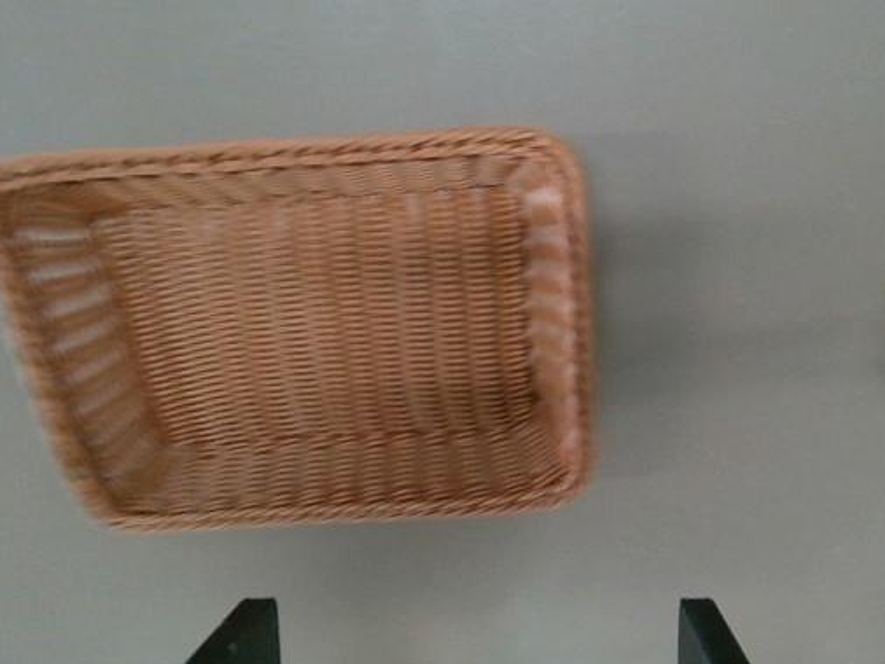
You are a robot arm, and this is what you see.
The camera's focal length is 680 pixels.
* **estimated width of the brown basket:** 0.238 meters
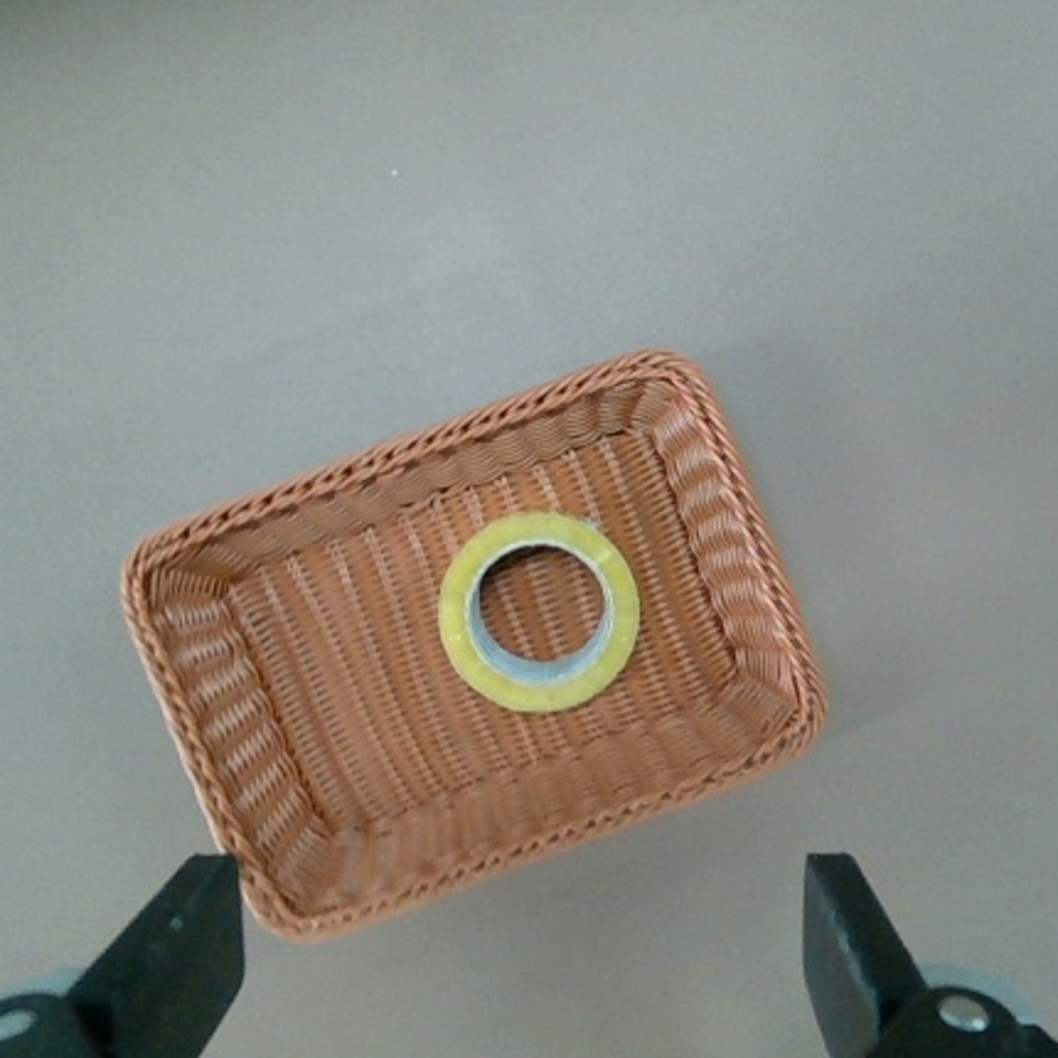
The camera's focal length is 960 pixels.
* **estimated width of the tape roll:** 0.110 meters
